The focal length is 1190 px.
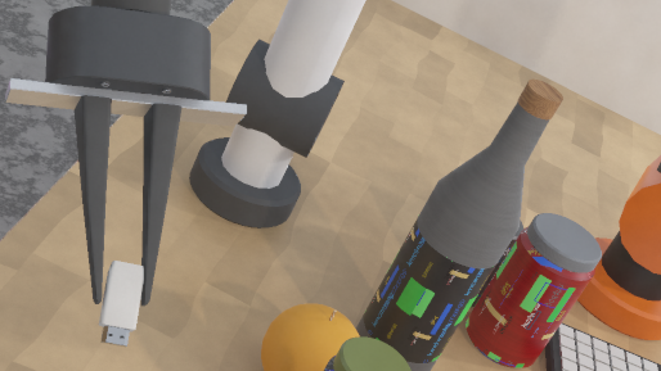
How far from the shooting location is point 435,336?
3.309ft

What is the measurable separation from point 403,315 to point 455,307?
0.045m

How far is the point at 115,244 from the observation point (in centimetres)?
105.3

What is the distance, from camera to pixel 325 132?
137.5 cm

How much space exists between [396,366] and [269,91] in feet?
1.156

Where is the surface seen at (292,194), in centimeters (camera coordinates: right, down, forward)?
(-3.7, 0.9, 117.1)

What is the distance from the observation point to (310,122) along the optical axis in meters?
1.099

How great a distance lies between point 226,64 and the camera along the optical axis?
1.411 metres

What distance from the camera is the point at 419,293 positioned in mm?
986

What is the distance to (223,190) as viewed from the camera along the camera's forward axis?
1136 millimetres

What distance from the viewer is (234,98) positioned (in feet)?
3.614

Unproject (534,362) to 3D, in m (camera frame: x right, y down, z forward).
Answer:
(0.197, 0.171, 1.156)

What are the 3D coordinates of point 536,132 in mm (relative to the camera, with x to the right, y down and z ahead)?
(159, -41, 927)

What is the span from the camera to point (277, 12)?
158.9 cm
